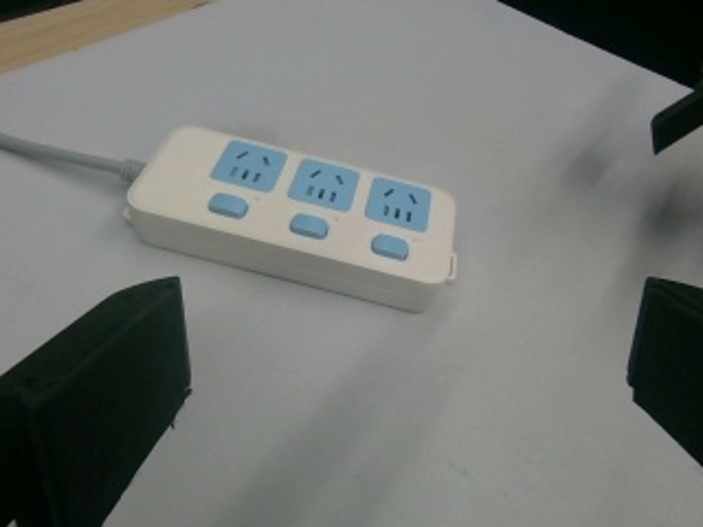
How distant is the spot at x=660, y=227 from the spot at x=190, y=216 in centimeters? 31.4 centimetres.
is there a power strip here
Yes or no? Yes.
